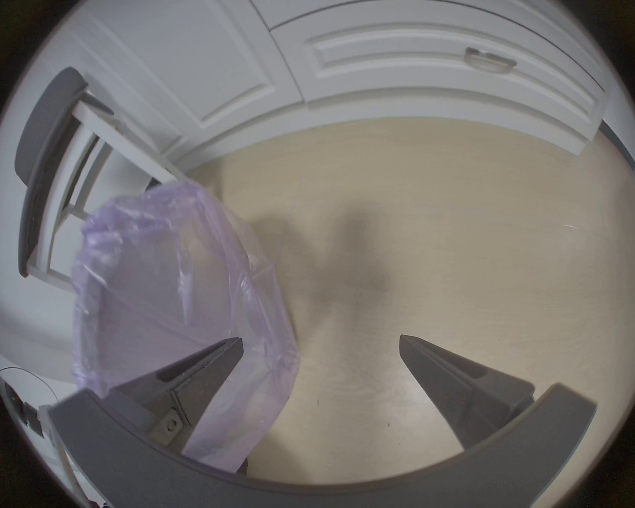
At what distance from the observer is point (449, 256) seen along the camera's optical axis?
201mm

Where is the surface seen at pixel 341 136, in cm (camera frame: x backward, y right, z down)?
(-35.3, 5.7, -27.6)

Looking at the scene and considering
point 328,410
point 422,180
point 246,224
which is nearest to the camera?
point 328,410

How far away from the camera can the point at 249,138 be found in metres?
0.461

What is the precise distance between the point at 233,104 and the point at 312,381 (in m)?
0.633

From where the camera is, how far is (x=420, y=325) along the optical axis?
189mm

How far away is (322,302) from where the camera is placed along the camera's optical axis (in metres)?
0.248

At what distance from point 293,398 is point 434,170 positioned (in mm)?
438

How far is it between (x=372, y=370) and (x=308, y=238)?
8.73 inches

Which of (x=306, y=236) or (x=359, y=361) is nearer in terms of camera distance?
(x=359, y=361)

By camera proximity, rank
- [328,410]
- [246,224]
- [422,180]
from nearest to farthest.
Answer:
[328,410]
[422,180]
[246,224]

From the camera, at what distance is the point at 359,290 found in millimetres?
234

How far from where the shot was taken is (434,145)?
0.262 meters

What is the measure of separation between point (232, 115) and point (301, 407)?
0.678 m

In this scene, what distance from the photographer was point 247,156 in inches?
18.52

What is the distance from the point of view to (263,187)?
15.16 inches

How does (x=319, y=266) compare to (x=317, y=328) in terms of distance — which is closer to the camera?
(x=317, y=328)

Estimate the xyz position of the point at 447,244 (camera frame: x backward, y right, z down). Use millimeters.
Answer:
(-207, 185, -14)

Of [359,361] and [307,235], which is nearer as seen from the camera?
[359,361]

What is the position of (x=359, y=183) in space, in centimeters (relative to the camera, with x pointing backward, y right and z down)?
(-29.2, 7.7, -12.8)

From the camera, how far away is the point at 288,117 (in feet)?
1.240

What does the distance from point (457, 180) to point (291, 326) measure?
1.198ft

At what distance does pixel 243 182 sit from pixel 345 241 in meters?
0.344
